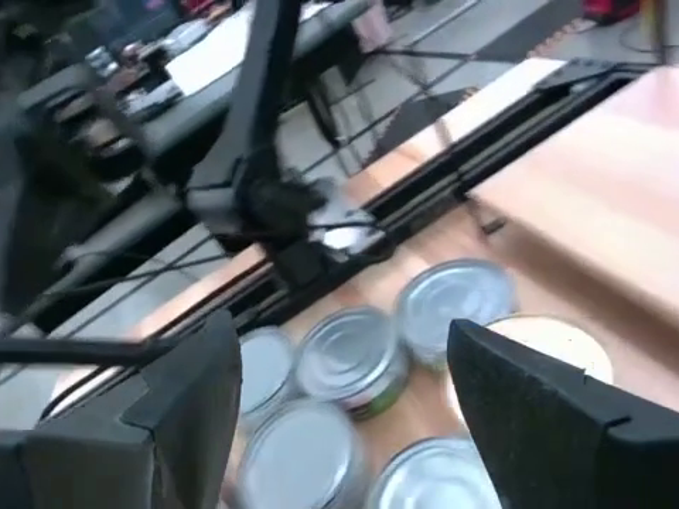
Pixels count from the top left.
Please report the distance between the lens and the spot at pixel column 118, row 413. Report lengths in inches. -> 2
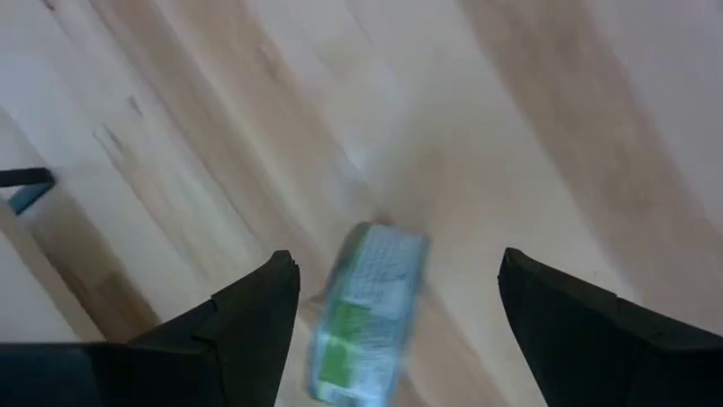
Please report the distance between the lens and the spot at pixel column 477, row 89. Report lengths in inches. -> 7
